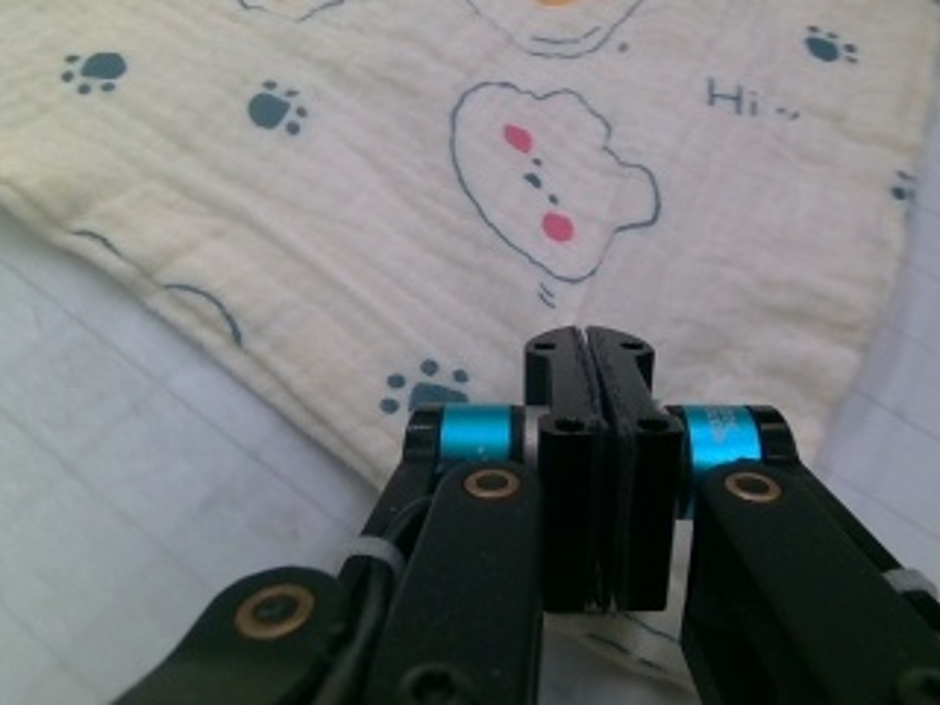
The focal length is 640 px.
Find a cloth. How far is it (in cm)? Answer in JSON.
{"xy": [389, 183], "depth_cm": 14.6}
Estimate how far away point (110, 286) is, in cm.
12.7
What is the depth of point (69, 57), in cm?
15.7
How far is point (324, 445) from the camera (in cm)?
11.5
